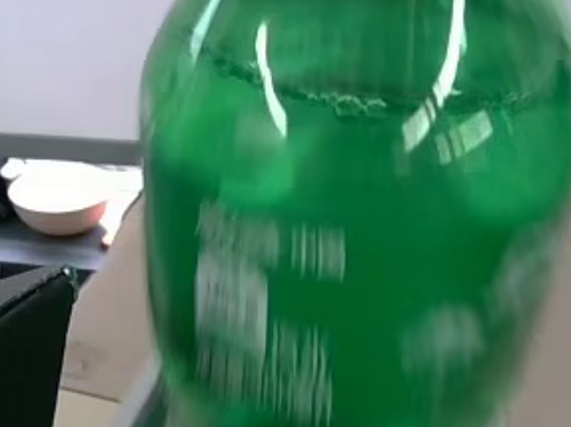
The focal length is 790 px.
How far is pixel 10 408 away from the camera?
7.8 centimetres

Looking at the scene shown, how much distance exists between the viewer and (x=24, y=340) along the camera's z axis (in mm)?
83

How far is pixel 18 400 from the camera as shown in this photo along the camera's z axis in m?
0.080

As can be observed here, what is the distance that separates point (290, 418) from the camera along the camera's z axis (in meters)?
0.110
